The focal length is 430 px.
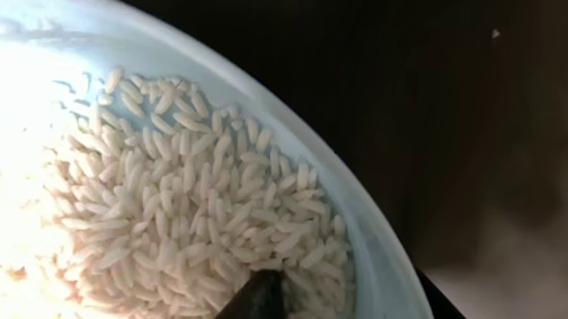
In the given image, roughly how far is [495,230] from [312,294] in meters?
0.045

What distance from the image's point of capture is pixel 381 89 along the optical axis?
0.090m

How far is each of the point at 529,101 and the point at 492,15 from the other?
0.021 meters

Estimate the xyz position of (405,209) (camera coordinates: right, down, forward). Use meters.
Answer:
(0.028, 0.012, 0.097)

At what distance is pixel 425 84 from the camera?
8.9 cm

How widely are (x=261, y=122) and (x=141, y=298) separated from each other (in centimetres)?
4.6

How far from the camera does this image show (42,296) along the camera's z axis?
0.101 meters

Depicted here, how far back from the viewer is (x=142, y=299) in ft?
0.318

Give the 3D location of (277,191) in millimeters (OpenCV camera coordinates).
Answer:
(-1, 6, 88)

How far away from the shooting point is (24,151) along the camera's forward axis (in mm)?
95

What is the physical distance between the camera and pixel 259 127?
87 millimetres

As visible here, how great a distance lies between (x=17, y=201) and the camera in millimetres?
98

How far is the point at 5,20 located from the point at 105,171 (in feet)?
0.109

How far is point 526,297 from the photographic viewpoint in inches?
3.90

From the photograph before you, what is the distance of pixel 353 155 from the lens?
95 millimetres

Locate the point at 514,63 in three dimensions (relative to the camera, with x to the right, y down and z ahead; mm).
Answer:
(49, -20, 85)

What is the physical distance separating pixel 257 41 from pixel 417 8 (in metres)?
0.034
